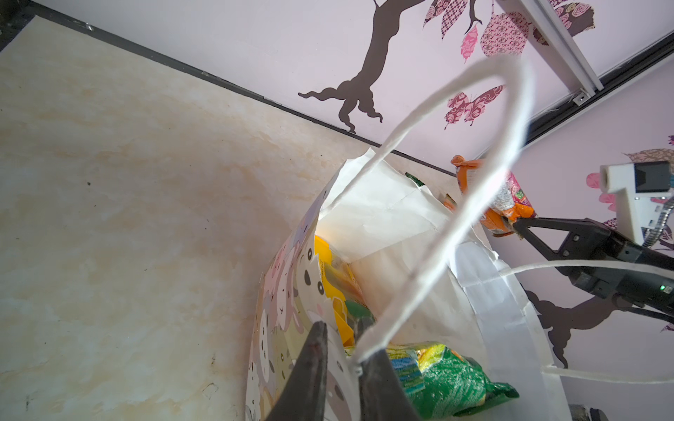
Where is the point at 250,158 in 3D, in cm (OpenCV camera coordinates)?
(-16.8, -7.7, 44.0)

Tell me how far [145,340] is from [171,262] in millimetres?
83

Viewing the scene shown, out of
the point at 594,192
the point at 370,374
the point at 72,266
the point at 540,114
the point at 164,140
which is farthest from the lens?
the point at 540,114

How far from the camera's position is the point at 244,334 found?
1.005ft

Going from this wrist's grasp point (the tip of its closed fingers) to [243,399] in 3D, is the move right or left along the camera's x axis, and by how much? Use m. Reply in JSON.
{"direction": "left", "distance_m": 0.113}

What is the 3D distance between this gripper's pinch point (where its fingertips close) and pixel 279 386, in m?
0.099

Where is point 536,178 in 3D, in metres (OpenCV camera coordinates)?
(0.645, -0.075, 0.772)

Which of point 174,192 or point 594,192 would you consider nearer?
point 174,192

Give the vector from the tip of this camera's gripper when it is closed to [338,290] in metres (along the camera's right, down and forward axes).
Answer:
(-0.001, 0.047, 0.184)

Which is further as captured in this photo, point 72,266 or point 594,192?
point 594,192

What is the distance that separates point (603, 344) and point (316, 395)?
36.51 inches

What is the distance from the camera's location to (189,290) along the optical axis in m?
0.297

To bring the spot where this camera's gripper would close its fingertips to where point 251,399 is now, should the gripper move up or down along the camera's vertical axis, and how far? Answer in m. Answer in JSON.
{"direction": "down", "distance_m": 0.137}

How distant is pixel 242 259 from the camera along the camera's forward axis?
348 mm

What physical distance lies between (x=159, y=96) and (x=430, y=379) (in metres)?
0.524

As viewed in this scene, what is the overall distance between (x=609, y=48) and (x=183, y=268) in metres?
1.025

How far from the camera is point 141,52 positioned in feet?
1.407

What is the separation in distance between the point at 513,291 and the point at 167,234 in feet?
1.318

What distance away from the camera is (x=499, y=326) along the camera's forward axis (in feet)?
0.715

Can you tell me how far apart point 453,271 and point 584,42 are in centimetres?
71.6

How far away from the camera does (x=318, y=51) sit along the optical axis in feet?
1.663

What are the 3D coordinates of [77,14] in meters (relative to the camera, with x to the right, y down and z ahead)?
(-0.441, -0.295, 0.394)

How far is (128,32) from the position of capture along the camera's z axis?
0.424 metres

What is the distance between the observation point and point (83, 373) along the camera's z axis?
0.737ft

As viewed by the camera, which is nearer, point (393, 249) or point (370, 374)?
point (370, 374)

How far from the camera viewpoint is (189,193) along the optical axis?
1.160ft

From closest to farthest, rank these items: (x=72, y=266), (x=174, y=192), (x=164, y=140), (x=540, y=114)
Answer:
(x=72, y=266) < (x=174, y=192) < (x=164, y=140) < (x=540, y=114)
